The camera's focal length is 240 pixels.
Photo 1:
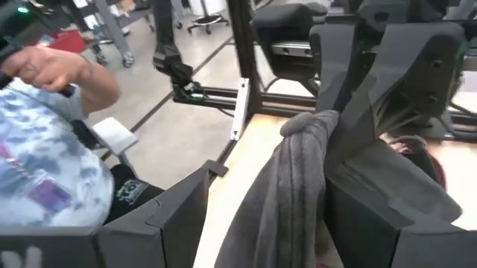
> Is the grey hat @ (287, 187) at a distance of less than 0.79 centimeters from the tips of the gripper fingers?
no
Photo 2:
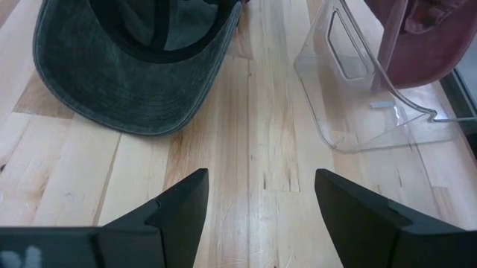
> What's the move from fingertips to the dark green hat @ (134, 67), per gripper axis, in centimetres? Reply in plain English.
Looks like 11.1 centimeters to the left, 3.6 centimeters up and 14.3 centimeters forward.
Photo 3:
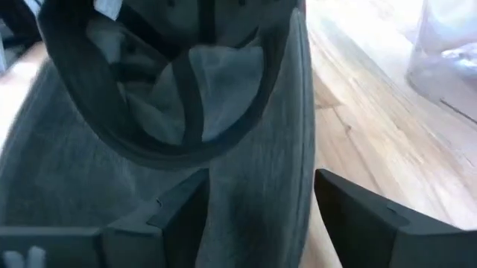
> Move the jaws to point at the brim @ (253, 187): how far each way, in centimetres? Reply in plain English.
Shift it 0.4 centimeters to the left and 0.1 centimeters down.
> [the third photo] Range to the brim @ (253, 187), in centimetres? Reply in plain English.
Depth: 10.2 centimeters.
